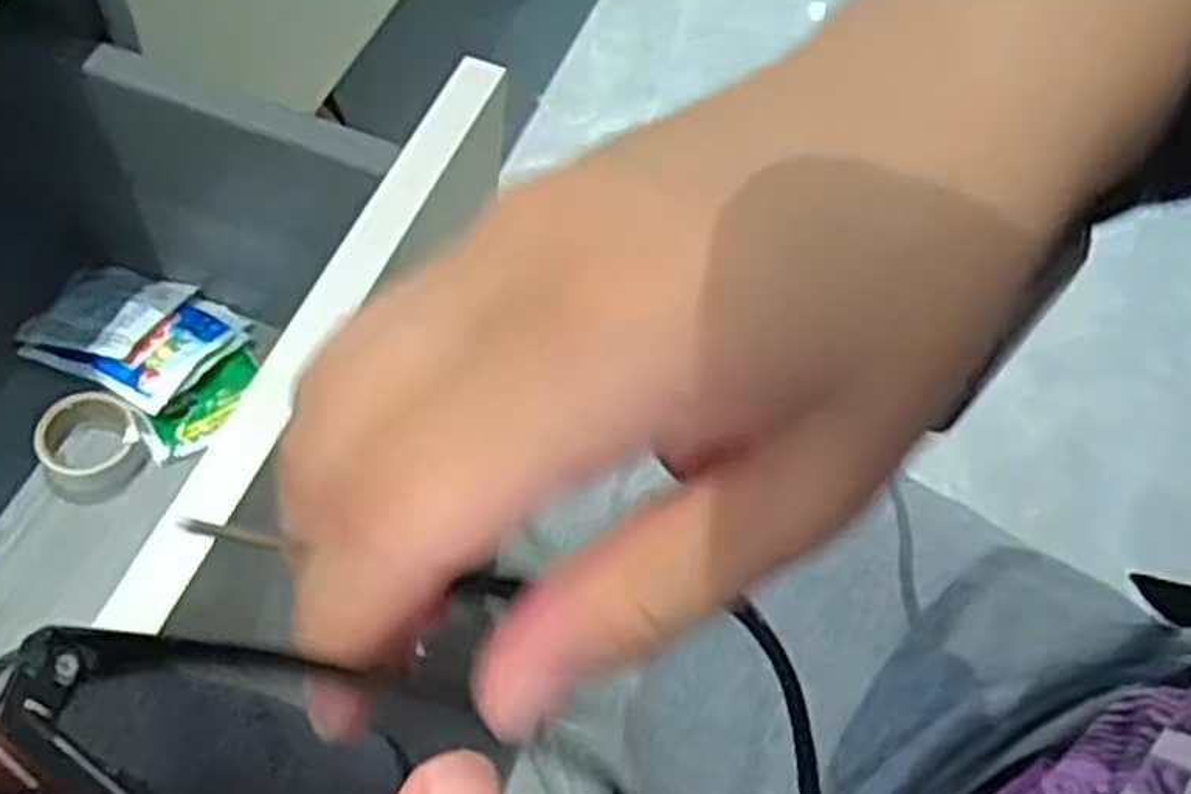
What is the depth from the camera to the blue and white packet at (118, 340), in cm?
58.0
